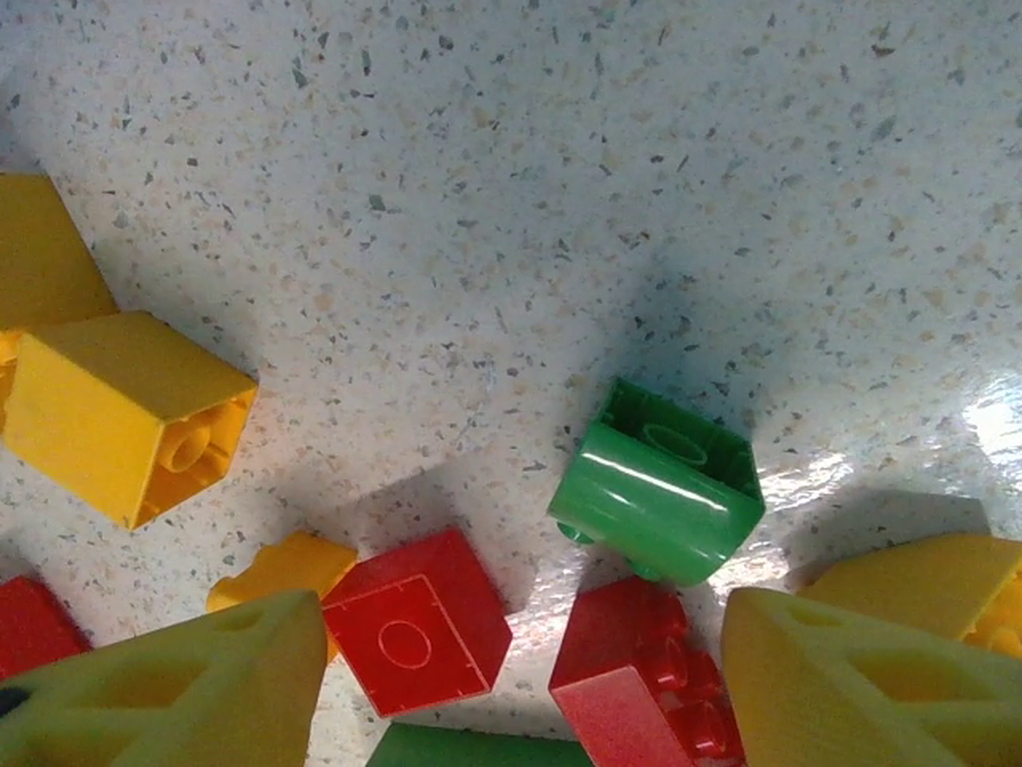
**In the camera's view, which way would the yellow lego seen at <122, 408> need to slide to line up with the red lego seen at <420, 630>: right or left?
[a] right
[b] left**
[a]

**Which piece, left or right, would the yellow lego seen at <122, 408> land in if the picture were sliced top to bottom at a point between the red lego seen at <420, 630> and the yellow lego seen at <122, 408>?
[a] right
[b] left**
[b]

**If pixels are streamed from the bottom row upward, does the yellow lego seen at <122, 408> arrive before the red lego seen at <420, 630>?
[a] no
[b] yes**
[a]

